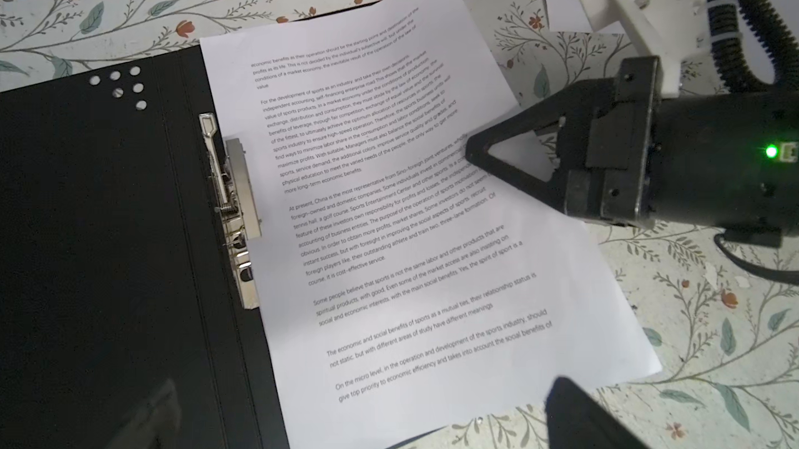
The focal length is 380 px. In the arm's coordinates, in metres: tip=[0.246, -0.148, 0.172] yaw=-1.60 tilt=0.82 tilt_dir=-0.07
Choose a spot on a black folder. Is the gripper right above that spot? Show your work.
Black folder: pixel (51, 363)
Spot straight below the gripper: (345, 360)
Error right in the picture ≈ -0.184 m
Error up in the picture ≈ -0.001 m
Picture right, in the arm's axes = (cos(yaw), sin(yaw)) = (cos(-1.60), sin(-1.60)) = (-0.029, -1.000)
Picture up, in the arm's axes = (-sin(yaw), cos(yaw)) = (1.000, -0.029)
Move = error right * picture right + error up * picture up = -0.184 * (-0.029, -1.000) + (-0.001) * (1.000, -0.029) = (0.004, 0.184) m
New position = tip + move = (0.246, -0.148) + (0.004, 0.184) = (0.250, 0.036) m
Length of the move = sqrt(0.004^2 + 0.184^2) = 0.184 m
Lined up (within 0.02 m)? 0.184 >= 0.02, so no
